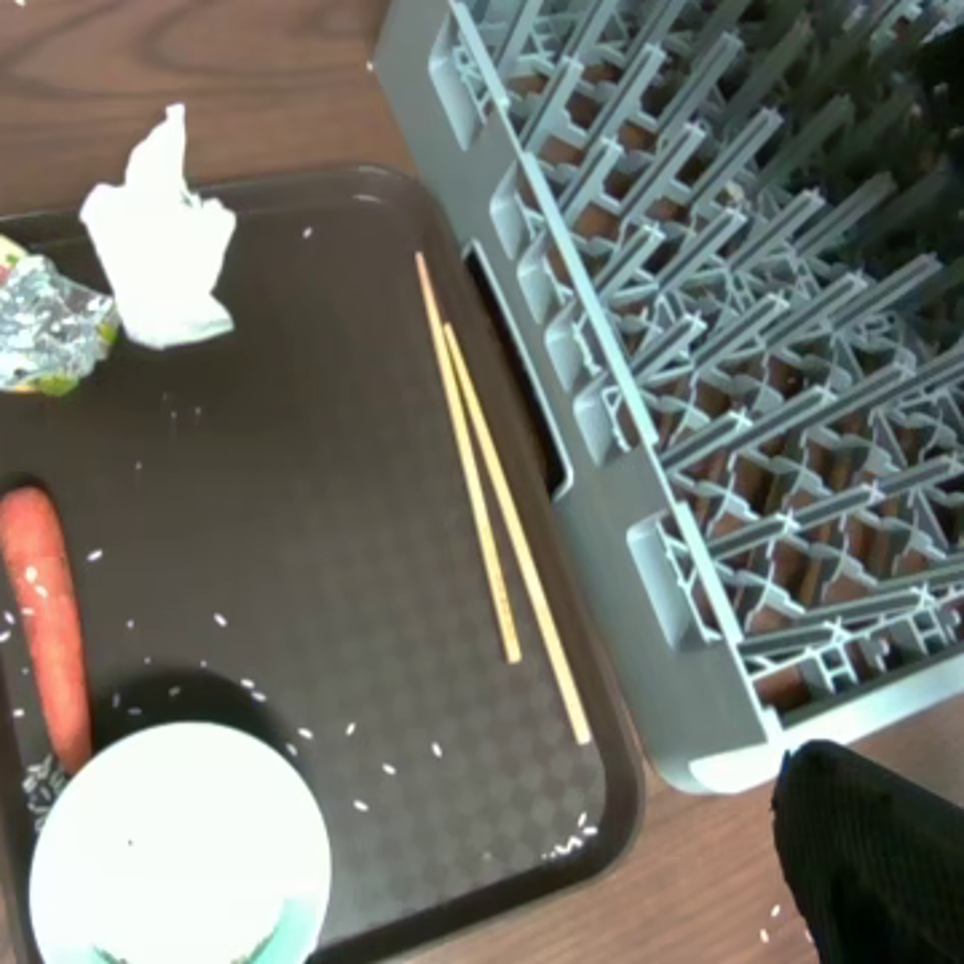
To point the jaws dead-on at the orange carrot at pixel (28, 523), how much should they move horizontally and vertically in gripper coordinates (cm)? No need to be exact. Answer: left 16, down 12
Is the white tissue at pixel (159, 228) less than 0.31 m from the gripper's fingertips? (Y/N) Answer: N
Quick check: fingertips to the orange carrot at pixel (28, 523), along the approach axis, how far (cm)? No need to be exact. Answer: 28
